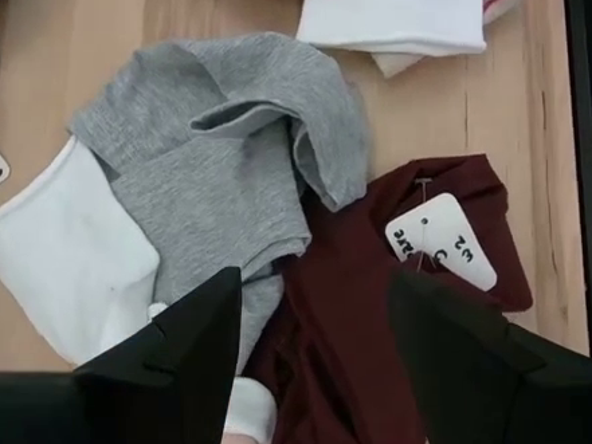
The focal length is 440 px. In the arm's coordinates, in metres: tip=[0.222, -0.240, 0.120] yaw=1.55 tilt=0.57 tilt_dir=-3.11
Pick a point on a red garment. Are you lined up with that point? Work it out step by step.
Red garment: pixel (326, 364)
Spot straight below the gripper: (300, 296)
Offset right in the picture ~ 0.010 m
Offset up in the picture ~ -0.027 m
Picture right, in the arm's axes = (cos(yaw), sin(yaw)) = (cos(1.55), sin(1.55)) = (0.021, 1.000)
Picture up, in the arm's axes = (-sin(yaw), cos(yaw)) = (-1.000, 0.021)
Move = offset right * picture right + offset up * picture up = 0.010 * (0.021, 1.000) + (-0.027) * (-1.000, 0.021) = (0.027, 0.009) m
New position = tip + move = (0.222, -0.240) + (0.027, 0.009) = (0.249, -0.231) m
Distance to move = sqrt(0.027**2 + 0.009**2) = 0.028 m
Lined up (within 0.02 m)? 0.028 >= 0.02, so no
